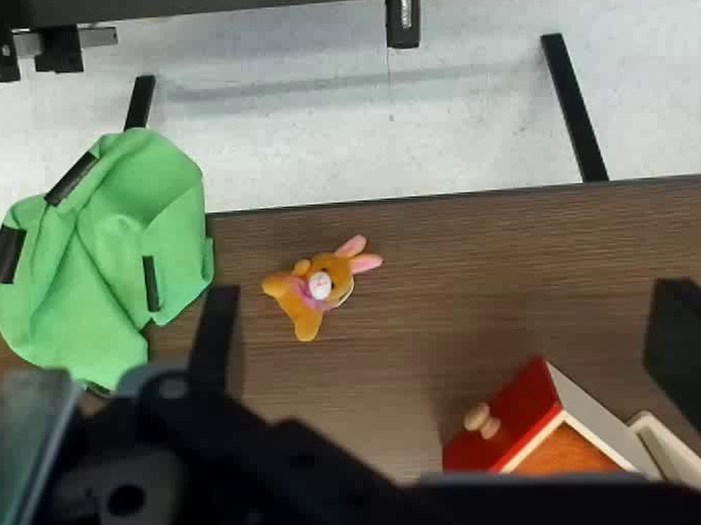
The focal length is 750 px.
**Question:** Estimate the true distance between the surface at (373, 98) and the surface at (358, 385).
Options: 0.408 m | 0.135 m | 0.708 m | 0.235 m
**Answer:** 0.708 m

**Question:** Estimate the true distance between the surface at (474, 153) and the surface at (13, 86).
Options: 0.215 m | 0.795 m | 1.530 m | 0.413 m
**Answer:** 0.795 m

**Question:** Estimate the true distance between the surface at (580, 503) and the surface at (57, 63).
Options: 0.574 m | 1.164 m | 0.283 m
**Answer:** 0.574 m

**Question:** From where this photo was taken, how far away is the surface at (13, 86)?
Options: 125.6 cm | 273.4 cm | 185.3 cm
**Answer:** 125.6 cm

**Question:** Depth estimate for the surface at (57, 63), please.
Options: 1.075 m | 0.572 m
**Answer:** 0.572 m

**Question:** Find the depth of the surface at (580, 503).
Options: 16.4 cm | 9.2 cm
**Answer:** 9.2 cm

